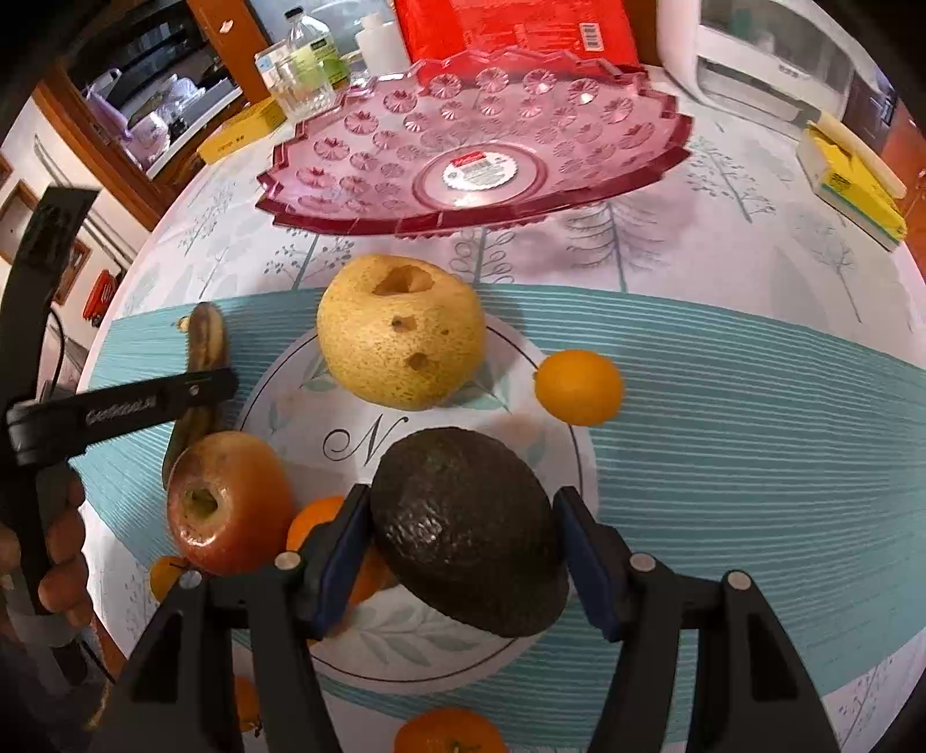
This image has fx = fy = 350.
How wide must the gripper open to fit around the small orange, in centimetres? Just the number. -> 3.7
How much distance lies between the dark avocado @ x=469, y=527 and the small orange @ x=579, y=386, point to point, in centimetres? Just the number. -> 6.9
